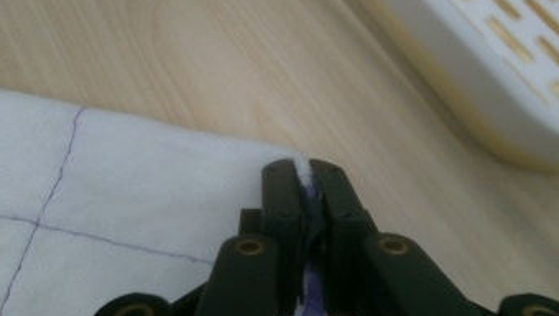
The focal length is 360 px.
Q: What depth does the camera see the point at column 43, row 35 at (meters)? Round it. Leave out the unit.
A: 0.14
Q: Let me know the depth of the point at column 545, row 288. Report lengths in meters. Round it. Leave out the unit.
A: 0.12
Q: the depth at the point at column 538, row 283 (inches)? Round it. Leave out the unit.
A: 5
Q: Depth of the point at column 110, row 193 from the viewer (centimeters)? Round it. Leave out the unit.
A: 10
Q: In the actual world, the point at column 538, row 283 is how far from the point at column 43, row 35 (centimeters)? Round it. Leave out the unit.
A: 21
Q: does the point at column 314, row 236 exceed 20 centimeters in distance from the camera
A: no
